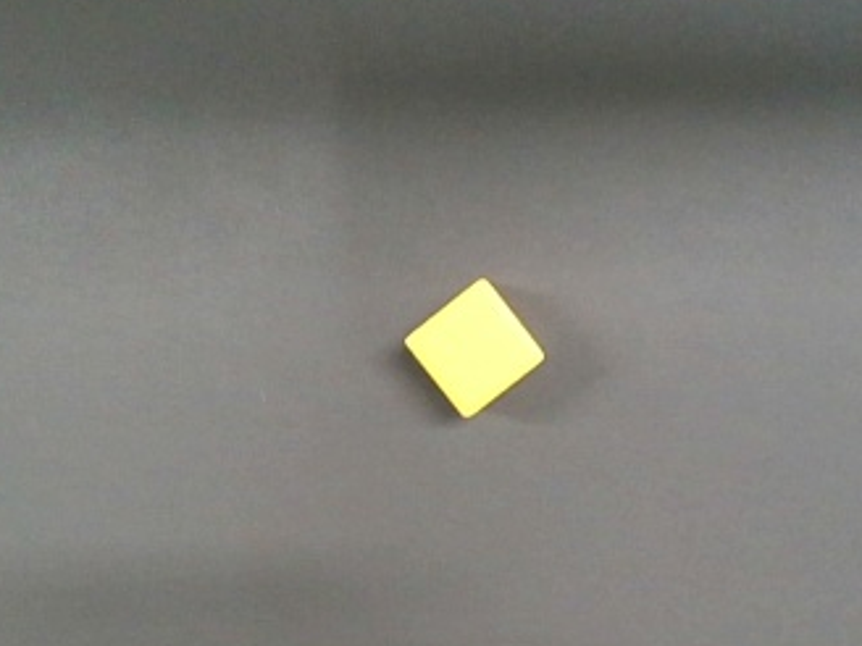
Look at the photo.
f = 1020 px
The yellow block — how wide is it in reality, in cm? about 5.0 cm
